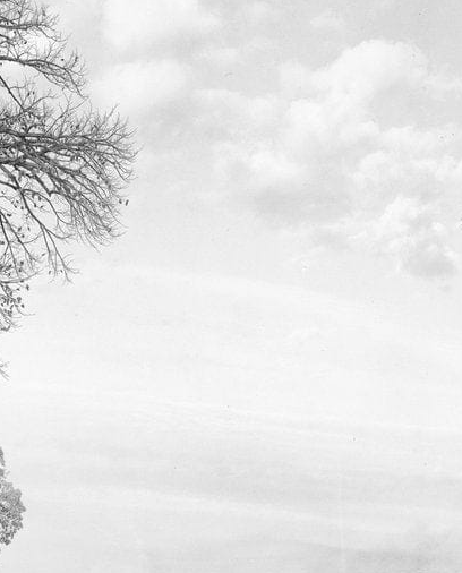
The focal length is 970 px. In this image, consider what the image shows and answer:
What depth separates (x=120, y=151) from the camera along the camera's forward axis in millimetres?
12416

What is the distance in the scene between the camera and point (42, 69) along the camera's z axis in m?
12.4

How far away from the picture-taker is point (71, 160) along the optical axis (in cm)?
1220

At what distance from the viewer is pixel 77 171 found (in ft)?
40.1

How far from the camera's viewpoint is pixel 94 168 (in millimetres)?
12339

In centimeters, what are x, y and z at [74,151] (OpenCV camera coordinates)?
(-197, -169, 1213)

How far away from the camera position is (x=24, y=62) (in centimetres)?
1238

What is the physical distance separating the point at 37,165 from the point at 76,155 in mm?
518

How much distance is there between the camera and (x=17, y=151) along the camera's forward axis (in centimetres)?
1184

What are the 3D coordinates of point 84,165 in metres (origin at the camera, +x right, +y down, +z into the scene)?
(-1.87, -1.53, 12.30)

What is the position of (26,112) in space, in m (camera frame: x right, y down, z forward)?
(-2.47, -2.10, 11.69)

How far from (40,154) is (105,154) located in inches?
33.6

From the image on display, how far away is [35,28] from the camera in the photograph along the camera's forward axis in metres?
12.4

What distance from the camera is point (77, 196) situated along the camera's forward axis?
12331 millimetres
